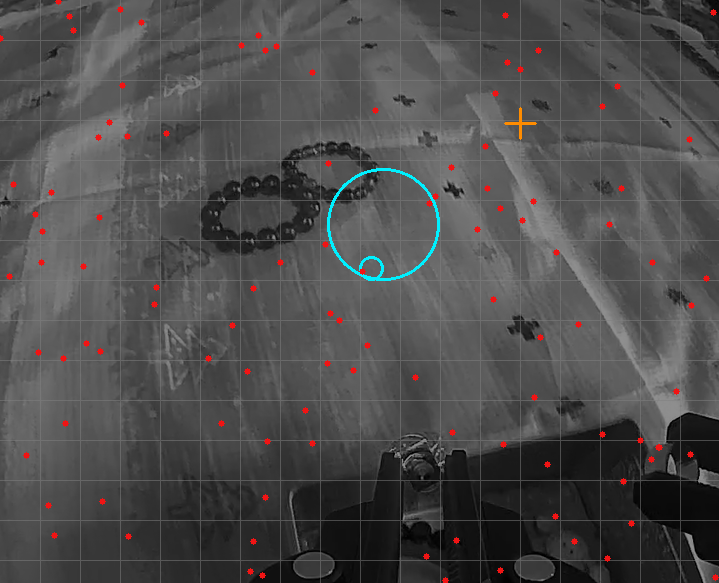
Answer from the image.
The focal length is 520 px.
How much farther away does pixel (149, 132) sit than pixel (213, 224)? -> Roughly 5.4 cm farther from the camera.
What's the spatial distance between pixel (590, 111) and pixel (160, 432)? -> Close to 48.6 cm.
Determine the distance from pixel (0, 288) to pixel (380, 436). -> My estimate is 25.6 cm.
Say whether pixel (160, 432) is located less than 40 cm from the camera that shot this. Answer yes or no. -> yes
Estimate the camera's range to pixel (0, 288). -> The depth is 27.1 cm.
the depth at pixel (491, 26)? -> 57.9 cm.
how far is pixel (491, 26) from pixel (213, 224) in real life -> Best guess: 46.8 cm.
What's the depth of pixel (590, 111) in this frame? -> It's 47.4 cm away.
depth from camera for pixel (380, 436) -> 24.5 cm, roughly.
